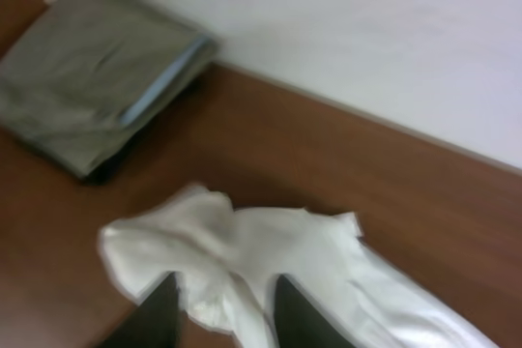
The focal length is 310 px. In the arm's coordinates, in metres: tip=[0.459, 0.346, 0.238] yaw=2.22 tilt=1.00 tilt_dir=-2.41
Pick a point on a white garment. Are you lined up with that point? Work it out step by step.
White garment: at (226, 246)
Going straight down, the gripper lands at: (256, 344)
Offset right in the image ≈ -0.028 m
Offset up in the image ≈ 0.094 m
Image right, in the arm's axes = (cos(yaw), sin(yaw)) = (cos(2.22), sin(2.22)) = (-0.605, 0.797)
Image up, in the arm's axes = (-sin(yaw), cos(yaw)) = (-0.797, -0.605)
Move = offset right × image right + offset up × image up = -0.028 × (-0.605, 0.797) + 0.094 × (-0.797, -0.605) = (-0.058, -0.079) m
Goal = tip + move = (0.459, 0.346) + (-0.058, -0.079) = (0.401, 0.267) m
Distance to move = √((-0.058)² + (-0.079)²) = 0.098 m
Lined up (within 0.02 m)? 0.098 ≥ 0.02, so no
